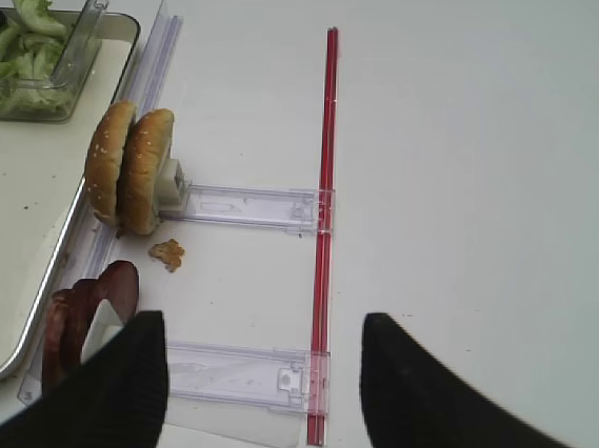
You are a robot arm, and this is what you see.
Compute the distance along the gripper's forward axis from the finger tips to the crumb at (168, 253). In inches, please. Tell me briefly. That'd be 9.1 in.
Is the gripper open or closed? The gripper is open.
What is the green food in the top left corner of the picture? Lettuce
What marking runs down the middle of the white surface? A long, straight red stripe runs down it.
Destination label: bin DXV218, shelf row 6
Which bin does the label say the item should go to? Bin DXV218
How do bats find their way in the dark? Many bats make high-pitched calls and listen for the echoes.
